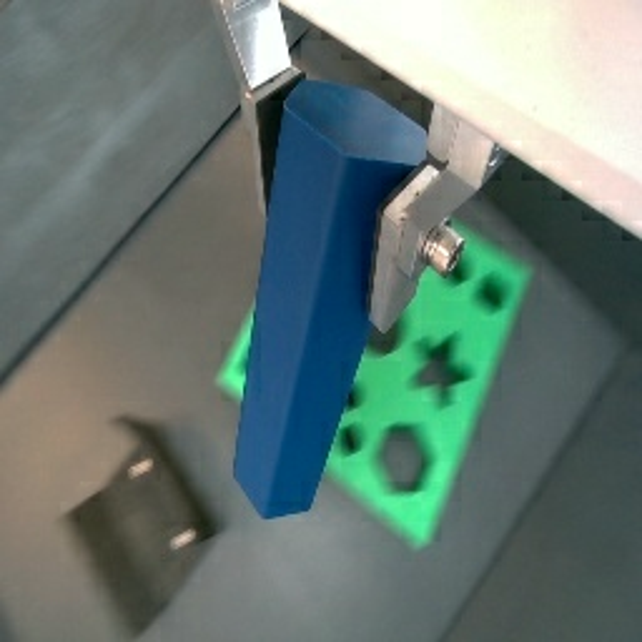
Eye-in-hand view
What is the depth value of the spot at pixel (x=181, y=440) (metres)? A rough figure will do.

Depth: 0.44 metres.

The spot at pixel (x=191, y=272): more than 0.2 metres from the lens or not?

yes

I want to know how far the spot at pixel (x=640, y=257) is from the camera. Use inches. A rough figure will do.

Somewhere near 14 inches.

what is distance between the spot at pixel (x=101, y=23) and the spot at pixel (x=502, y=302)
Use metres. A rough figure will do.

Just about 0.50 metres.

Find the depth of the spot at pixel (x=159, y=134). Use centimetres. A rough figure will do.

About 48 centimetres.

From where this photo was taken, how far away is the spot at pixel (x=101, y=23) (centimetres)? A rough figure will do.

The camera is 44 centimetres from the spot at pixel (x=101, y=23).

